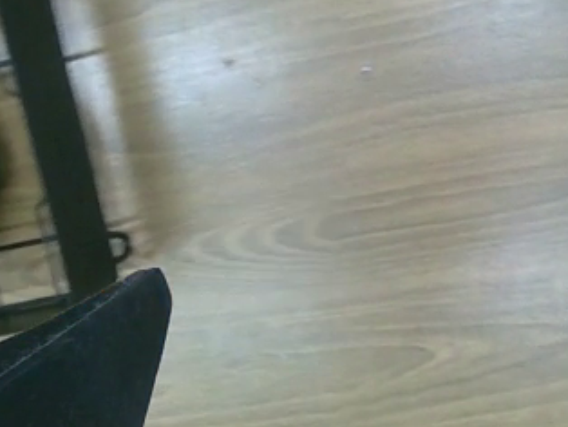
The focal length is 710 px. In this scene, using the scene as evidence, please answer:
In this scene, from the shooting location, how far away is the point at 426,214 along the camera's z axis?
14.20 inches

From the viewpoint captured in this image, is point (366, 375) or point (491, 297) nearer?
point (491, 297)

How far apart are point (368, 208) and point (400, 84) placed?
6.6 cm

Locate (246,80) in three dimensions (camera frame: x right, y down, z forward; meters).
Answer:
(-0.018, -0.069, 0.372)

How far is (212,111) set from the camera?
1.245 ft

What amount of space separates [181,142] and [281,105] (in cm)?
5.8

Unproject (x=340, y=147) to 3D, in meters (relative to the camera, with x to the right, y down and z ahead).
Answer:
(0.030, -0.034, 0.366)

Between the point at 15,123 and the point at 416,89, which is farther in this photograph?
the point at 15,123

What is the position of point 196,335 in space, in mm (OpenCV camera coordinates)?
(-47, 67, 406)

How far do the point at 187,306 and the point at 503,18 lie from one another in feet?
0.74

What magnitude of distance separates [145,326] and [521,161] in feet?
0.83

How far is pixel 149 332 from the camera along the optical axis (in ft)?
0.47

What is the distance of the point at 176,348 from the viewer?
1.347 feet

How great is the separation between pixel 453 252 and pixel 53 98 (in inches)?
8.21

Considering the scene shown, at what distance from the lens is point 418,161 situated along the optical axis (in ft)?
1.17

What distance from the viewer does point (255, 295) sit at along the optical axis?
1.289ft

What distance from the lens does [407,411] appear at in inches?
15.09

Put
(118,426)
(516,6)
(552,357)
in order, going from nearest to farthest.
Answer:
(118,426)
(516,6)
(552,357)

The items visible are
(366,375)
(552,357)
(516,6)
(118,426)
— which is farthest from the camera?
(366,375)

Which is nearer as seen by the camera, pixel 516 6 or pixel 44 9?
pixel 516 6

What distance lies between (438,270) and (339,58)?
12.0 centimetres

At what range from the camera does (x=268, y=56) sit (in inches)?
14.44

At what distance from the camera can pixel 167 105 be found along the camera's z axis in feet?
1.26
